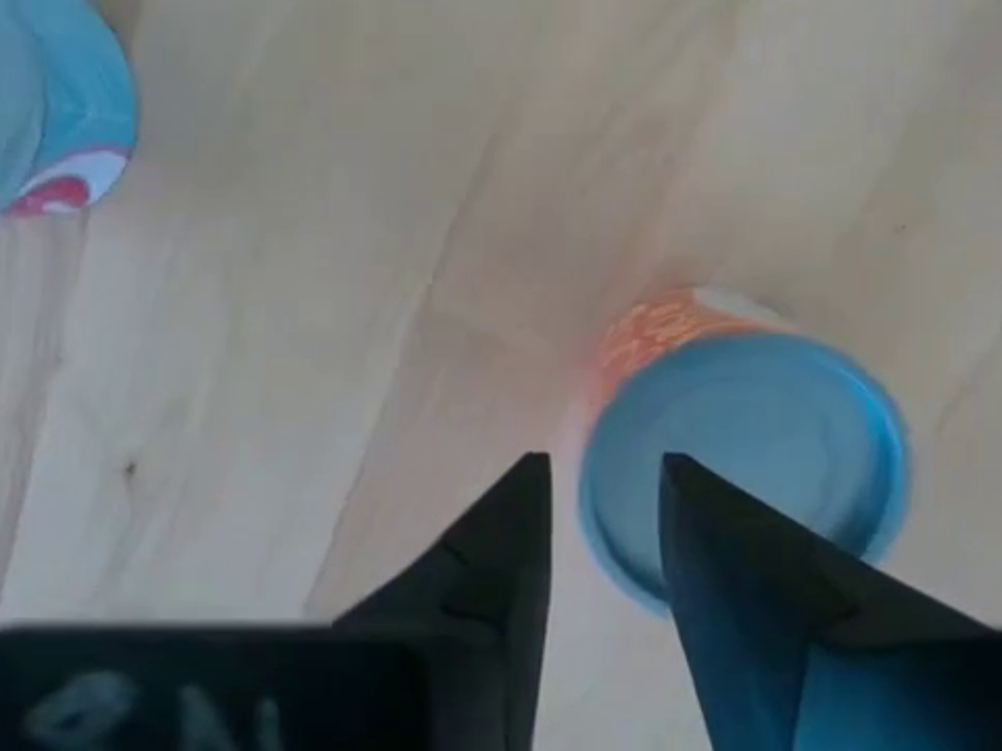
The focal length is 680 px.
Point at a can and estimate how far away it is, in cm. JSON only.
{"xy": [725, 389], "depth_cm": 13.3}
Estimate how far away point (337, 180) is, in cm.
18.0
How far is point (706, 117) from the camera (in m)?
0.170
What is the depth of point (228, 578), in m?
0.216
